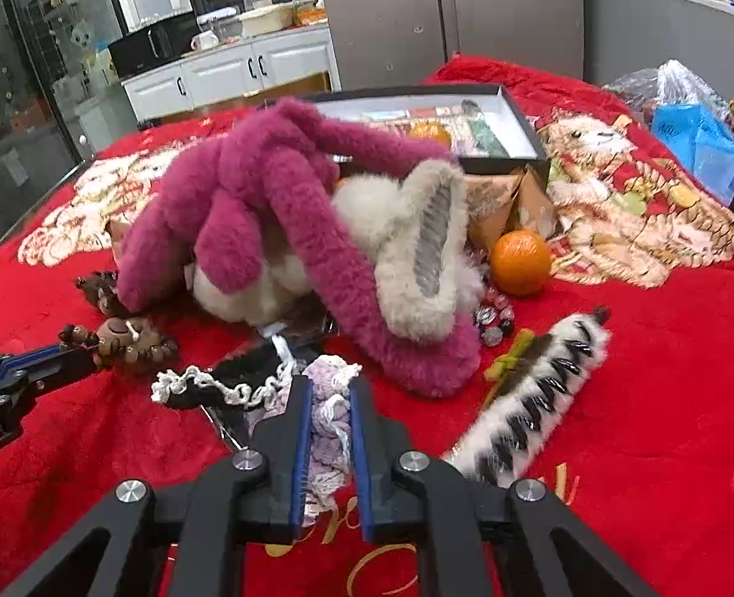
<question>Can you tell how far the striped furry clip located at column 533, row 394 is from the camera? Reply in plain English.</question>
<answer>Around 14.6 centimeters.</answer>
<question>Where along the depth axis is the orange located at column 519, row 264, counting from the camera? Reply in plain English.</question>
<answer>It's 20.2 centimeters away.</answer>
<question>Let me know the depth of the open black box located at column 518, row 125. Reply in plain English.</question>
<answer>Around 33.3 centimeters.</answer>
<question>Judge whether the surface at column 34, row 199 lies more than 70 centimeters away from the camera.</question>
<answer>Yes</answer>
